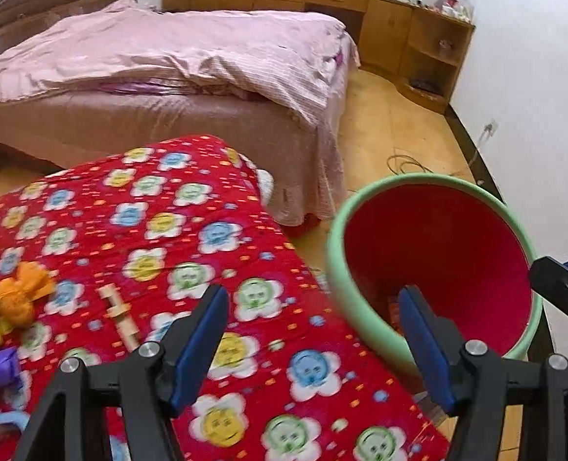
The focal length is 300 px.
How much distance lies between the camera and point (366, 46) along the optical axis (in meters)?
2.412

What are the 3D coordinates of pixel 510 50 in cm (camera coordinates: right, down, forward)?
(118.1, -95.1, 103.8)

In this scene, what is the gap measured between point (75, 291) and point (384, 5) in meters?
2.978

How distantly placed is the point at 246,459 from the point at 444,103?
2490 mm

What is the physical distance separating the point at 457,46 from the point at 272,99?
6.698 ft

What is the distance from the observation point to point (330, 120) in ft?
2.516

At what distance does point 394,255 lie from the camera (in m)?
0.400

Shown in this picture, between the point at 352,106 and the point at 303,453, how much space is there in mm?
2045

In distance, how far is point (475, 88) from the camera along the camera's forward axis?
1.485 meters

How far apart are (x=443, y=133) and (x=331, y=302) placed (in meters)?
2.015

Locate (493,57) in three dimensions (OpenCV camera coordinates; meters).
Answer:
(1.211, -1.009, 1.231)

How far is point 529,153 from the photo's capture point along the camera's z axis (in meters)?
0.931

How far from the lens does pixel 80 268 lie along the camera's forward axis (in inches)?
9.19

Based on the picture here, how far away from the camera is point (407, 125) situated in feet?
5.906

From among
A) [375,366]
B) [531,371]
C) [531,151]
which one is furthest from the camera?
[531,151]

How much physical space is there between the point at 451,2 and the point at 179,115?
2363 mm

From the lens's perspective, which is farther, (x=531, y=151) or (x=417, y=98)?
(x=417, y=98)

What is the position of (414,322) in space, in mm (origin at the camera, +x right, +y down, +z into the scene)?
(45, 33, 95)

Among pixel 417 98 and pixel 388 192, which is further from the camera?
pixel 417 98

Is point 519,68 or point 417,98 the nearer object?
point 519,68

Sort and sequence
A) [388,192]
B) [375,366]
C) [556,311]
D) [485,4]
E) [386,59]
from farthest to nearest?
[386,59] → [485,4] → [556,311] → [388,192] → [375,366]

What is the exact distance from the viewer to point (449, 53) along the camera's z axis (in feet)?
5.979

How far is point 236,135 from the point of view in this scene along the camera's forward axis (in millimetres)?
756
